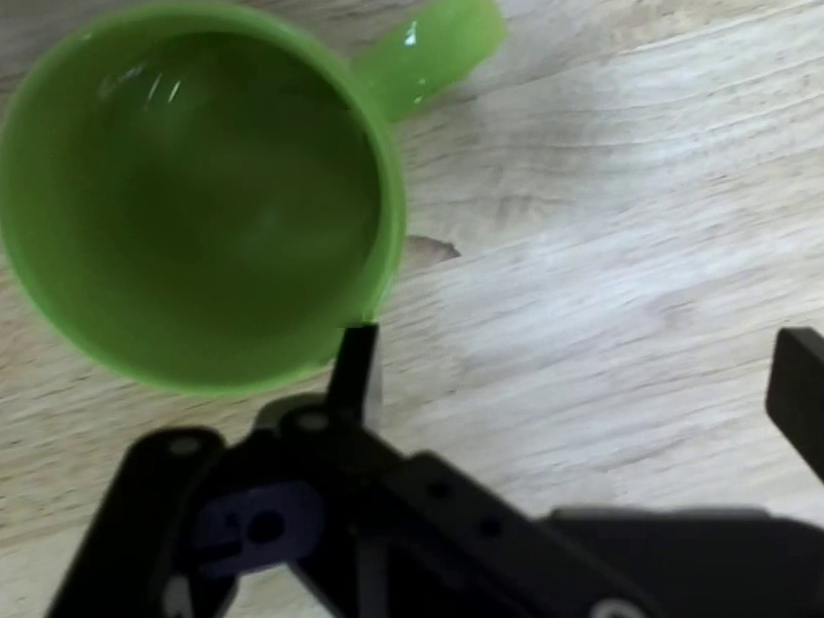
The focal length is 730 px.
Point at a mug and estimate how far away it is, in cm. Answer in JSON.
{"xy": [199, 178], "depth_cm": 23.5}
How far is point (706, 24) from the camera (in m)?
0.238
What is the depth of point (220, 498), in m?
0.106
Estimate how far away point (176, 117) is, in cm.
22.4
